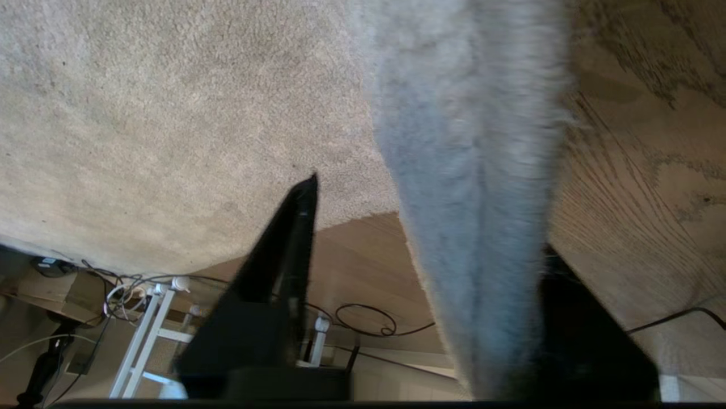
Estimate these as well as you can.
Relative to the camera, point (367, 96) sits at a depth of 25.4 centimeters.
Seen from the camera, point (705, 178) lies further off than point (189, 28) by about 4.3 centimeters.
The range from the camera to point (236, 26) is 22.1 centimeters.
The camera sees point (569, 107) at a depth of 23.8 centimeters.
